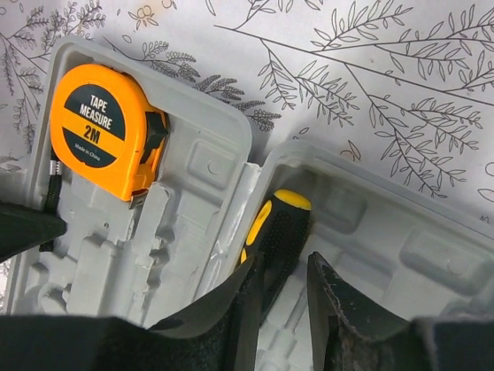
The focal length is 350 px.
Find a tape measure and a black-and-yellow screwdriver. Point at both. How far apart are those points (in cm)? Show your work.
Tape measure: pixel (109, 133), depth ≈ 16.8 cm
Black-and-yellow screwdriver: pixel (278, 232), depth ≈ 14.9 cm
Offset across the image ≈ 9.6 cm
Depth offset = 16.8 - 14.9 = 1.9 cm
Distance = sqrt(offset across the image^2 + depth offset^2) = sqrt(9.6^2 + 1.9^2) = 9.8 cm
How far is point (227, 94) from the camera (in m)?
0.175
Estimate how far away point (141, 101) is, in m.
0.162
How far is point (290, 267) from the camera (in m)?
0.157
